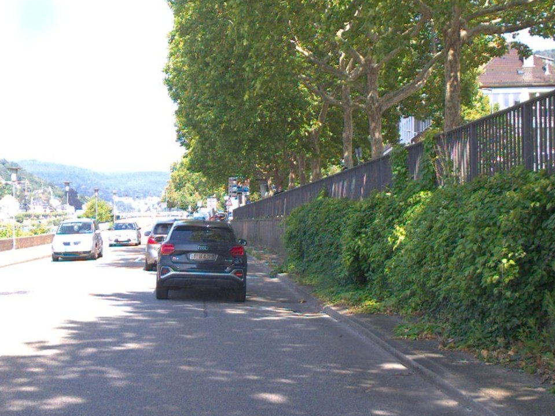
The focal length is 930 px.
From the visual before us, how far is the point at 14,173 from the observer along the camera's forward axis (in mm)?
48945

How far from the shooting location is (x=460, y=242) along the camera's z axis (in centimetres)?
1094

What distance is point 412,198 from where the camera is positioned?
14.6 meters

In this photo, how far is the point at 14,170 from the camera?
48.9 meters

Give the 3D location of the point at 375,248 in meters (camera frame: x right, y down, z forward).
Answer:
(1.58, 0.62, 15.28)

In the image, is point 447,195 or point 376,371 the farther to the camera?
point 447,195

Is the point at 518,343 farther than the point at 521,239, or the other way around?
the point at 518,343

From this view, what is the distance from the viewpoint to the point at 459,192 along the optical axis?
12268 mm

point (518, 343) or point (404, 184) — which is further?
point (404, 184)

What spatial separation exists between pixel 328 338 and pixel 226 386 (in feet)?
12.7

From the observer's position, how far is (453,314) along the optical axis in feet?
37.6

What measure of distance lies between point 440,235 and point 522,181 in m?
1.64

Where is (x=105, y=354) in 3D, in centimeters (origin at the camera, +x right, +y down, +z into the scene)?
(-200, 162, 1071)

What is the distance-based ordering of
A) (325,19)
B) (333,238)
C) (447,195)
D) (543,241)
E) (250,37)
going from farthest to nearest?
(250,37)
(325,19)
(333,238)
(447,195)
(543,241)

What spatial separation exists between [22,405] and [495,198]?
5.34m

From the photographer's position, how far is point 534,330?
9.57m

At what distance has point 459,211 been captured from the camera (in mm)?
11314

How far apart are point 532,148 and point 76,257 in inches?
1140

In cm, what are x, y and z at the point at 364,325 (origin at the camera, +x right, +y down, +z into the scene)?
(120, 155, 1304)

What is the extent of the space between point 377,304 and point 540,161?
194 inches

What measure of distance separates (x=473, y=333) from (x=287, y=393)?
2707 mm

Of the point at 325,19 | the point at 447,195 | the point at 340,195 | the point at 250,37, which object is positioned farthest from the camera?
the point at 250,37

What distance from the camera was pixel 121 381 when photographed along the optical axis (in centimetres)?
899
